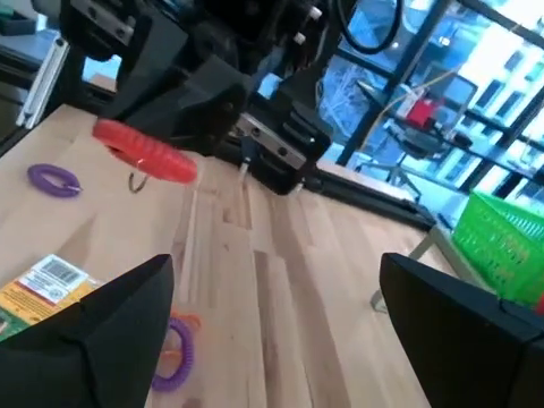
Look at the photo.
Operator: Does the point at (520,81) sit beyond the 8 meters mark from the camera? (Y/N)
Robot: N
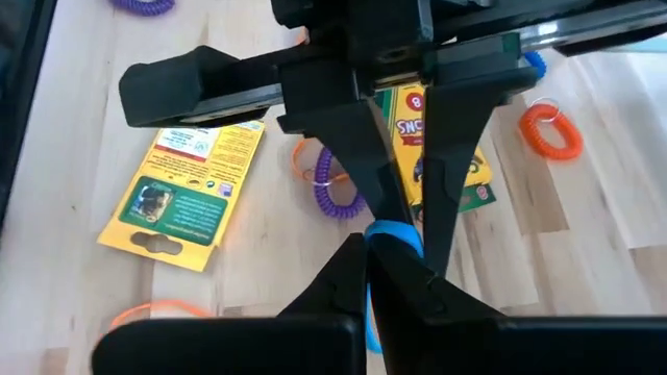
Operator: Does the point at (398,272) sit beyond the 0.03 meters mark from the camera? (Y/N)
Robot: Y
